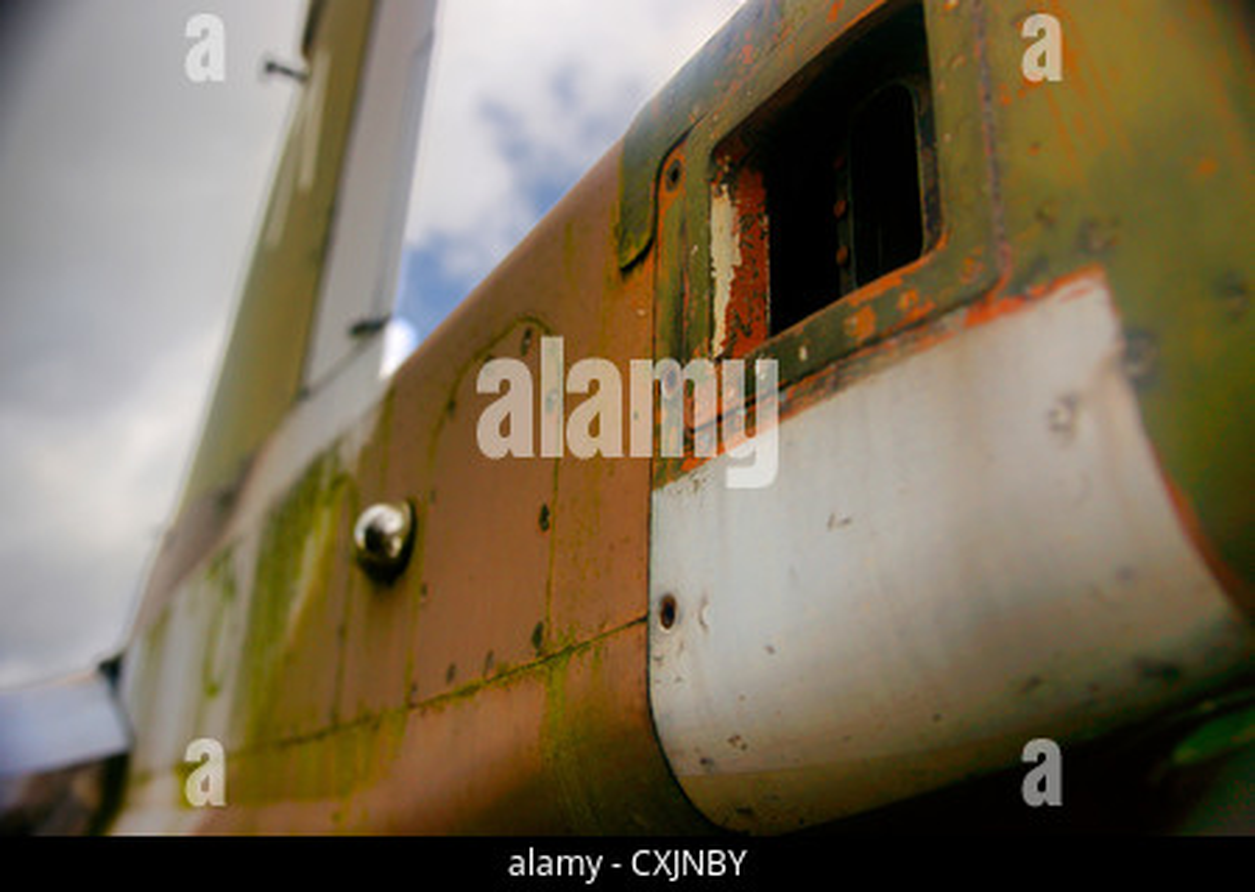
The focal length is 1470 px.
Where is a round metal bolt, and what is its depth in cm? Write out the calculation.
Position in the image: (383, 539)
Edge pixels: (377, 578), (391, 505)
Span in pixels = √((391 − 377)² + (578 − 505)²) = 74 px
Actual span ≈ 4.0 cm
Depth = focal length × actual span ÷ span in pixels = 1470 × 4.0 ÷ 74 = 79.5 cm
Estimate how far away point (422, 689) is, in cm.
75.0
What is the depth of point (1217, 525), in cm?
46.5
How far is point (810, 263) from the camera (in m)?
0.64
